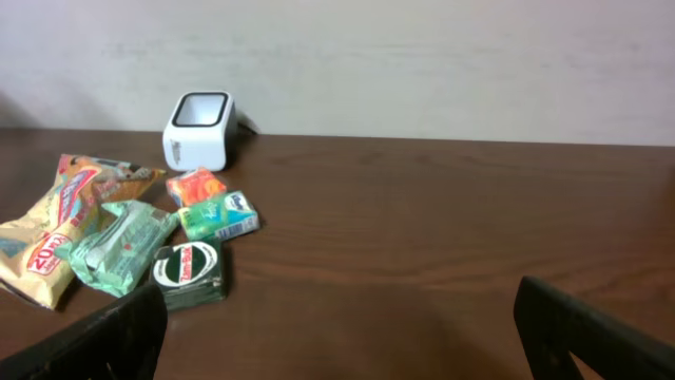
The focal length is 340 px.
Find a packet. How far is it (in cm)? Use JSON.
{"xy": [109, 259], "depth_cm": 30.0}
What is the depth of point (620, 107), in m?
0.547
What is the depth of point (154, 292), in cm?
8.8
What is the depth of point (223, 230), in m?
0.354
